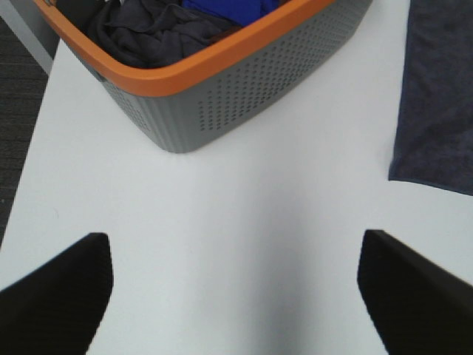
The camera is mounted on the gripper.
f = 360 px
Prompt: For the fingers to point straight at the basket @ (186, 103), how much horizontal and vertical travel is needed? I need it in cm.
Response: 4.0 cm to the left, then 0.6 cm up

Prompt: Along the line the hand is pointing, how far ahead of the fingertips does the basket lie? I need it in cm.
Response: around 22.1 cm

